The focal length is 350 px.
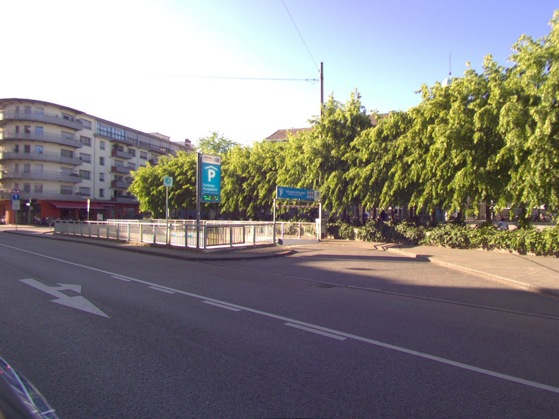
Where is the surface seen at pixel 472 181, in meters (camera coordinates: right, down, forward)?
(7.27, -1.03, 12.74)

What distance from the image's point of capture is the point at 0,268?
1043 cm

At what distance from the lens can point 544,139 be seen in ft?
34.7

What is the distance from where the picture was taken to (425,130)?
49.0 feet

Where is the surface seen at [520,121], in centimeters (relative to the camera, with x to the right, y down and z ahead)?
(827, -293, 1156)

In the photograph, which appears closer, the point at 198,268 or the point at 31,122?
the point at 198,268

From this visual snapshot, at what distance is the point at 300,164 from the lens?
2263 centimetres

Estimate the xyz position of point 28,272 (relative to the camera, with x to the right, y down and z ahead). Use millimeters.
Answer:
(-6498, 1605, 9396)

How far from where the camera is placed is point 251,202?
28779 millimetres

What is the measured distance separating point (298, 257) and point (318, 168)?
843cm

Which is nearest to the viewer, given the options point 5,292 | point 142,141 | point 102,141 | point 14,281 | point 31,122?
point 5,292

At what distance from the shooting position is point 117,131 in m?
67.7

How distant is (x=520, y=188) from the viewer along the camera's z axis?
11455 millimetres

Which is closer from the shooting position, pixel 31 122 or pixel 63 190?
pixel 31 122

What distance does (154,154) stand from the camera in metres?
77.5

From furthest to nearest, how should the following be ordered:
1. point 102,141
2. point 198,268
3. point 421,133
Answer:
point 102,141 > point 421,133 > point 198,268

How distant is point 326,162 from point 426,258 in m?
9.38

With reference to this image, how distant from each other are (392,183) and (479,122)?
503 centimetres

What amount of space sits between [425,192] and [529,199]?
498 cm

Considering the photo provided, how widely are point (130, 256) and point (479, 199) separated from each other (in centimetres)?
1401

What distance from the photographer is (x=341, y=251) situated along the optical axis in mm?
14962

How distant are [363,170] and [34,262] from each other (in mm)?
14386

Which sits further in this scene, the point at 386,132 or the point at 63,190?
the point at 63,190
